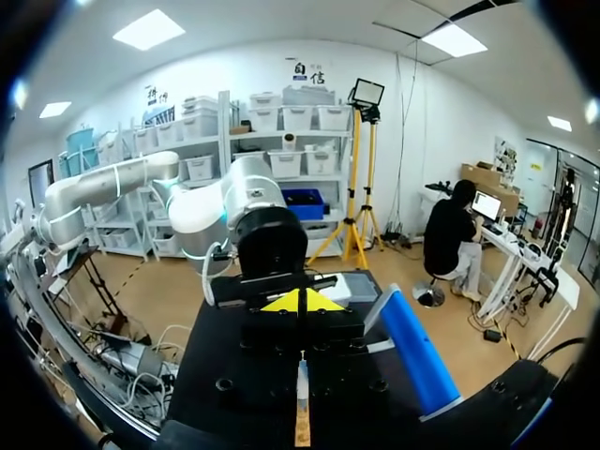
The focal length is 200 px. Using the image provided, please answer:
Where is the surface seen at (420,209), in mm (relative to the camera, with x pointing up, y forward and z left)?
(141, 2571, -1727)

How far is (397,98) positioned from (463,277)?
2194mm

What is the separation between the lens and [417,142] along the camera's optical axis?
2.200 m

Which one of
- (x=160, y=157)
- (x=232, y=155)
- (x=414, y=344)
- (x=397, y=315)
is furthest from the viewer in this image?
(x=232, y=155)

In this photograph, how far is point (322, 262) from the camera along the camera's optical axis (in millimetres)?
2172

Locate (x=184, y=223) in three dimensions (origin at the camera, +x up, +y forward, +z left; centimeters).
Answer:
(-0.7, 27.7, 19.2)

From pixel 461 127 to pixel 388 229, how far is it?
2.103 m

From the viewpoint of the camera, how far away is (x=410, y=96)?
6.408ft

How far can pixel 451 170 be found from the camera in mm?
2371

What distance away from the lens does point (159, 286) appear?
163.0 centimetres

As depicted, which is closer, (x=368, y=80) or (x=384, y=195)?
(x=368, y=80)

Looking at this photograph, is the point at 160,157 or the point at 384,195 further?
the point at 384,195

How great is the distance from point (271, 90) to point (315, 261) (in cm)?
201.1

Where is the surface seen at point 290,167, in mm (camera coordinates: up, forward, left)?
(449, 1679, 118)

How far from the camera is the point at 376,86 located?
1286mm

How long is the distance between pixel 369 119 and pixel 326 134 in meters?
0.518

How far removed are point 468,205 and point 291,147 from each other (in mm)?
1481

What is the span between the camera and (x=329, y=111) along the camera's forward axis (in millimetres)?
1553

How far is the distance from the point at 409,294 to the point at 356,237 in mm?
792

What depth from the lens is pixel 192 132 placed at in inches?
60.66

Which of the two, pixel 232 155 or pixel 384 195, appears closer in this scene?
pixel 232 155

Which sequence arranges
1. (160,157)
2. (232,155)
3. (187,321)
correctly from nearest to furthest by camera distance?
(160,157) < (187,321) < (232,155)

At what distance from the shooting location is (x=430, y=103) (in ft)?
6.517
